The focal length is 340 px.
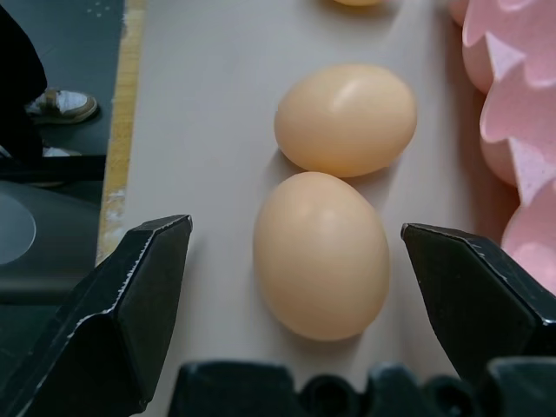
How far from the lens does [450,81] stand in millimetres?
156

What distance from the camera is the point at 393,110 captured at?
10.9 centimetres

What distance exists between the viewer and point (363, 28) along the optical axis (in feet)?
0.549

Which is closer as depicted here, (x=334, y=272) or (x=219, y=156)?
(x=334, y=272)

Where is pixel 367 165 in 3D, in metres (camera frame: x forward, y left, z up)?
(0.115, -0.031, 0.014)

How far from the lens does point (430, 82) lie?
15.5 cm

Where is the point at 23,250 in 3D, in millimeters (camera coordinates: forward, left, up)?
(249, 184, -31)

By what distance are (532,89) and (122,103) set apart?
159 mm

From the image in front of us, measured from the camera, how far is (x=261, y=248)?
0.315ft

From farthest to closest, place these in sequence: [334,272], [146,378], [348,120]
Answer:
[348,120], [334,272], [146,378]

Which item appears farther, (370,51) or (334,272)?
(370,51)

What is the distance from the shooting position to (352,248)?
0.088m

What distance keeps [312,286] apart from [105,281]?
4.7 centimetres

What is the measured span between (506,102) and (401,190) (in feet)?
0.150

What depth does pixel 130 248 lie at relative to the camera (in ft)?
0.226

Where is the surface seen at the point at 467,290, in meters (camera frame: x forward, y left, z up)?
(0.071, -0.040, -0.017)

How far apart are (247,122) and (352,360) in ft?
0.318

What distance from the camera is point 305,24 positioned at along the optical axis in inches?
6.53

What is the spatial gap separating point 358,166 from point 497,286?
0.060 m

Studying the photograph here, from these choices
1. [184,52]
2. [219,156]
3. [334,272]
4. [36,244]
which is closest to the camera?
[334,272]

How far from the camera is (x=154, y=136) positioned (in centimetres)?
13.7

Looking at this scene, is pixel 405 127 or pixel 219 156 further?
pixel 219 156

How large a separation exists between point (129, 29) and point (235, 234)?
11.5 centimetres
